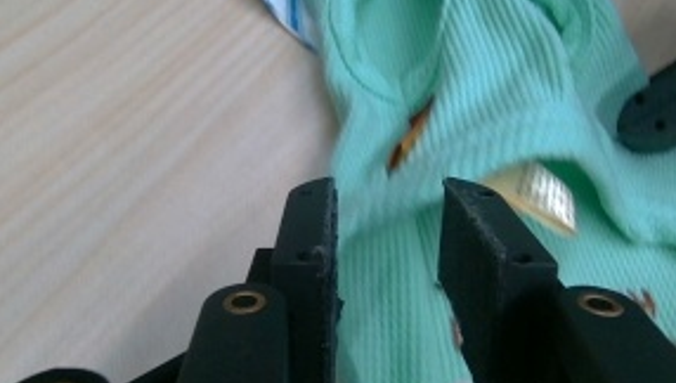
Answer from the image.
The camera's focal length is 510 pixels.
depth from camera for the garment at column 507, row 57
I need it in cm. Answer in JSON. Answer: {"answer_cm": 15.0}
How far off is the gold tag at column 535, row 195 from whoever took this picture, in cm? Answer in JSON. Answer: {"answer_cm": 14.5}
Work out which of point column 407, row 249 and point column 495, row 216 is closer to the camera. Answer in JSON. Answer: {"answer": "point column 495, row 216"}
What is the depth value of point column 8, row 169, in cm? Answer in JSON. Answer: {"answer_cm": 16.0}
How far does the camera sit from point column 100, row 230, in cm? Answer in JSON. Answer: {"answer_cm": 15.4}
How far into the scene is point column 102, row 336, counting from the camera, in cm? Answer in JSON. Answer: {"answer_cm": 14.1}
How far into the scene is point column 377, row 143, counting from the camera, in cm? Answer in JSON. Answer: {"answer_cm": 16.5}
